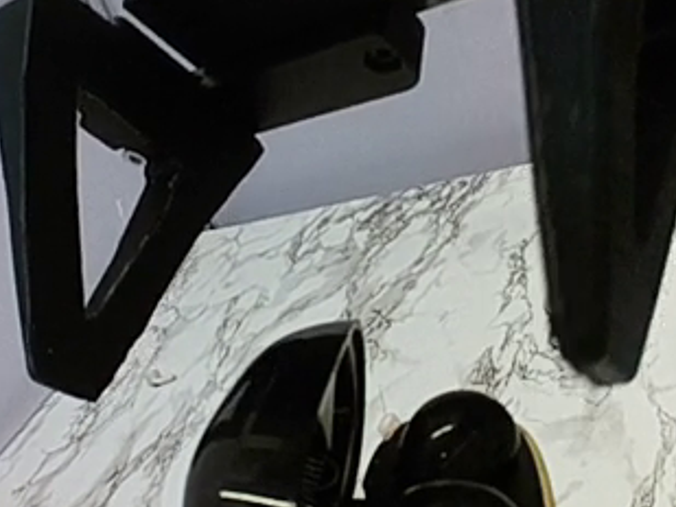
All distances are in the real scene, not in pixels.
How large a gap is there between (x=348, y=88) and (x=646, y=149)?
0.082 meters

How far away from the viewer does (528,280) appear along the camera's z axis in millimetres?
573

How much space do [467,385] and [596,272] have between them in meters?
0.443

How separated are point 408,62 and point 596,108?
8.3cm

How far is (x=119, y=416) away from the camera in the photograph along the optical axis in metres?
0.662

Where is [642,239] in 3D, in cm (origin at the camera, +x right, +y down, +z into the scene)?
(3.3, -0.1, 7.5)

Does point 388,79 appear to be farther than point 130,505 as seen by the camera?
No

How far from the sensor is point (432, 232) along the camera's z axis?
71.8 cm

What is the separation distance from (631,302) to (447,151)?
0.780 m

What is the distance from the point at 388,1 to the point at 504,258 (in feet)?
1.630

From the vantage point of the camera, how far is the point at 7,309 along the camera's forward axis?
767 mm

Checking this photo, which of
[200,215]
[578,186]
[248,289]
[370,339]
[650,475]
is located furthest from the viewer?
[248,289]

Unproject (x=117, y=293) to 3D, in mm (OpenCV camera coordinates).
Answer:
(-43, 8, 139)

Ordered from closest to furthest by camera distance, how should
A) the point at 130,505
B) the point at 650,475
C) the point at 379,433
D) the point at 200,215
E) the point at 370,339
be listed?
the point at 200,215 < the point at 650,475 < the point at 379,433 < the point at 130,505 < the point at 370,339

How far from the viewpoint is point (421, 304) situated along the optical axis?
2.006 ft

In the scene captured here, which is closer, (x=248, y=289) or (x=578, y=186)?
(x=578, y=186)

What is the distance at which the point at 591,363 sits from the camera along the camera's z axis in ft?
0.227

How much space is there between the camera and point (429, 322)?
1.924 ft

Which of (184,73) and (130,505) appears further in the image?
(130,505)

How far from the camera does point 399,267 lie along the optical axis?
68.1cm

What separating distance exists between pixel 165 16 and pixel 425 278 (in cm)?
51.3

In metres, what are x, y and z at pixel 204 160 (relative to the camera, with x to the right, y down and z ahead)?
(-0.030, -0.020, 0.164)

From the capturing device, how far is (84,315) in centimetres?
13.2
